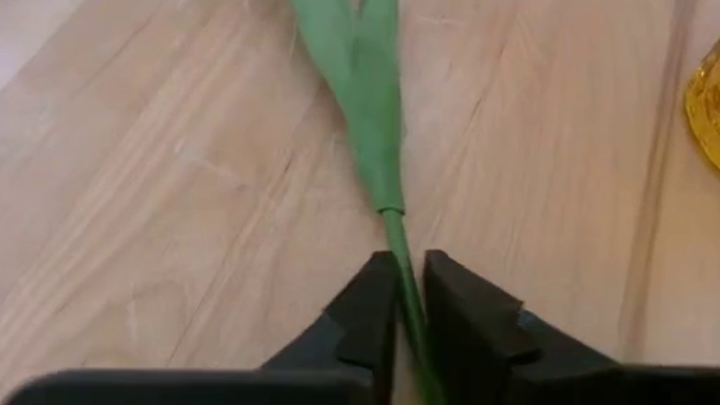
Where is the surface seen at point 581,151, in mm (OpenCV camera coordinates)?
(66, -15, 134)

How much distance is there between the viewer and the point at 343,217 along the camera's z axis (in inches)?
4.95

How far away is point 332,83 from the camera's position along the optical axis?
5.10 inches

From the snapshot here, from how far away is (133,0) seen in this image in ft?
0.53

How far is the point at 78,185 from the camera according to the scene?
131 millimetres

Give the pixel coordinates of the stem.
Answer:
(403, 278)

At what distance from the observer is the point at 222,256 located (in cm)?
12.2

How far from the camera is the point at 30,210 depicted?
12.7cm

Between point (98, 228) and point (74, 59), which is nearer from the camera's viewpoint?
point (98, 228)

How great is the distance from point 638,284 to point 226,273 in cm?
10.8

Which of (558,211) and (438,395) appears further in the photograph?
(558,211)

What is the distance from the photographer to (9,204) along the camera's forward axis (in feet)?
0.42

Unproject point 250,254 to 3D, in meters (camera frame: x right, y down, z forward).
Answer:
(-0.029, 0.014, 0.122)

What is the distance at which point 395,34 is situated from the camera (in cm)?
13.9

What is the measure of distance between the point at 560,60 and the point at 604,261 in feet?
0.23

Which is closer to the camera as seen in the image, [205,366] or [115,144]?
[205,366]

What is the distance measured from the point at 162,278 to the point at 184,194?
24mm

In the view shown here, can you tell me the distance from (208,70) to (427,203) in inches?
3.27
